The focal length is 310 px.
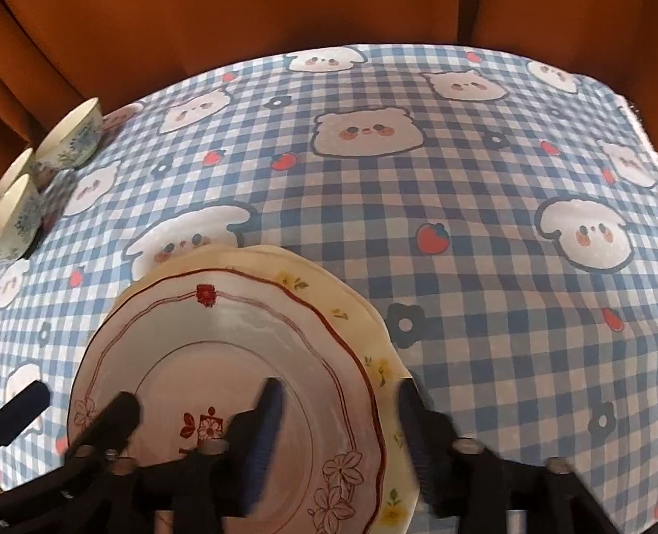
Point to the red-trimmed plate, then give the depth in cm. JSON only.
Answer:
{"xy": [219, 366], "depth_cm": 14.5}

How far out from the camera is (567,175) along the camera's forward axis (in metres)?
0.228

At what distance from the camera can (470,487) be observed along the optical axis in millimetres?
55

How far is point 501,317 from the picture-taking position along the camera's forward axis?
6.83 inches

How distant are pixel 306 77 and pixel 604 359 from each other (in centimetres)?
41.4

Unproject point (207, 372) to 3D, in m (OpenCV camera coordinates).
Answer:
(-0.063, 0.052, 0.146)

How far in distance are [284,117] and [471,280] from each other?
0.783 ft

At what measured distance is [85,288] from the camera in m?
0.229

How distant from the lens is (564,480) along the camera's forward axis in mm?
51

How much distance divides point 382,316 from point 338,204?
0.298 feet

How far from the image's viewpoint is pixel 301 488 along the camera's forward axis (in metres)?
0.106

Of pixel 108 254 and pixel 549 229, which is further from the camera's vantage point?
pixel 108 254

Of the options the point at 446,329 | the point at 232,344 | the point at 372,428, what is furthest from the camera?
the point at 446,329

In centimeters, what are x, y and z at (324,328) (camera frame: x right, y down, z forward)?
(-0.2, 2.6, 13.2)

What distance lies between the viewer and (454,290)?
7.33 inches

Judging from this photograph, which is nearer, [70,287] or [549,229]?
[549,229]

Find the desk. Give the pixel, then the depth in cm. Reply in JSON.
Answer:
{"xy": [520, 290], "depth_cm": 18.0}

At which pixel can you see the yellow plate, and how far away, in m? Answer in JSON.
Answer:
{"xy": [382, 366], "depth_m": 0.122}

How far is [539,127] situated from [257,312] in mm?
342

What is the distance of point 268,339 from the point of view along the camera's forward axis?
0.453ft
